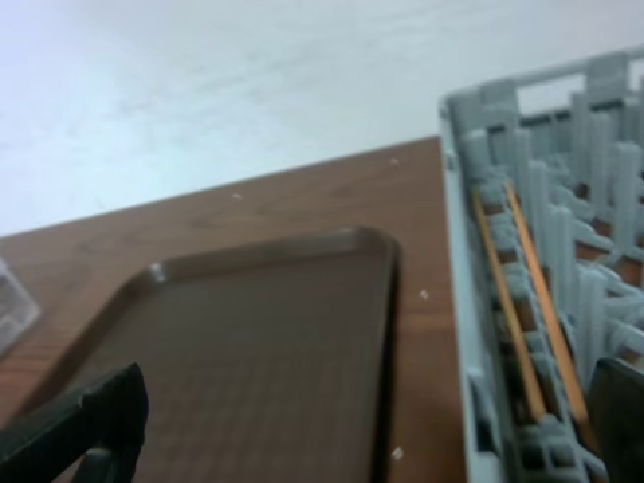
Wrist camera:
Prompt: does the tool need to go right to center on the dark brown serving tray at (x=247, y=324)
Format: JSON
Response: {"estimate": false}

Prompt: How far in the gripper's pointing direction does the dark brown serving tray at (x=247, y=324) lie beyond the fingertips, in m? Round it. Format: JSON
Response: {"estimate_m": 0.24}

